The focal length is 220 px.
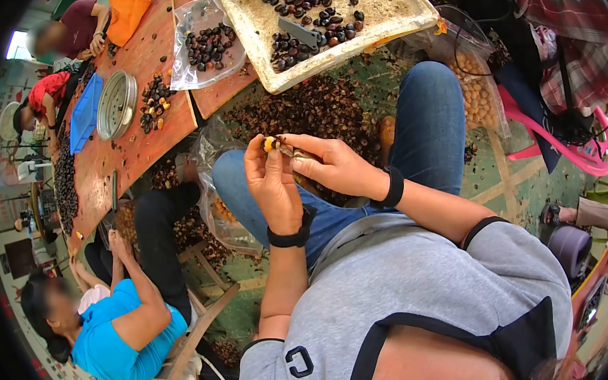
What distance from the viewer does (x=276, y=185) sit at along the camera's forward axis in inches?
11.95

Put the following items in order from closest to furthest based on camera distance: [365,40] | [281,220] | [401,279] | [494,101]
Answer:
[401,279] → [281,220] → [365,40] → [494,101]

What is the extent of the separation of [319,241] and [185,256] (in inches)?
27.76

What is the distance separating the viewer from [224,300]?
0.825 metres

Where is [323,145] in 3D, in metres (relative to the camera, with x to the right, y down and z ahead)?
(0.025, -0.058, 0.282)

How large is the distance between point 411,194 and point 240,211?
0.330m

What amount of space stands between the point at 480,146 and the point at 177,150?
138.9 centimetres

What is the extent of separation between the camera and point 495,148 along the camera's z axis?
2.192 feet

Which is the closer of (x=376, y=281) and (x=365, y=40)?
(x=376, y=281)

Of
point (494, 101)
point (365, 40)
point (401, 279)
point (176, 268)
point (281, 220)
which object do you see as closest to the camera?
point (401, 279)

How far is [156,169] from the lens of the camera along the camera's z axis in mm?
1014

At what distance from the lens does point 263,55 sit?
423mm

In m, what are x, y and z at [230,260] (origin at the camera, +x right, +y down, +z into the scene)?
(-0.345, 0.330, 0.968)

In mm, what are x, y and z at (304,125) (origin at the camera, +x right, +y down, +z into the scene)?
(0, -233, 784)

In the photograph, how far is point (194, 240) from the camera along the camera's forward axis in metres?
0.978

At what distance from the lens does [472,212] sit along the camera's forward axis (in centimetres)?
27.3

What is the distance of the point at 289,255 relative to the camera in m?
0.337

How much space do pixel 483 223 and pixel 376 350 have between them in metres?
0.239

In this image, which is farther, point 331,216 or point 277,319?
point 331,216

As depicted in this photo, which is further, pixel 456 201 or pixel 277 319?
pixel 277 319

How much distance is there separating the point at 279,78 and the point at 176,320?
0.776m

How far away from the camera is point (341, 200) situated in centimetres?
80.1

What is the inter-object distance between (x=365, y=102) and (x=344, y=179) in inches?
24.28
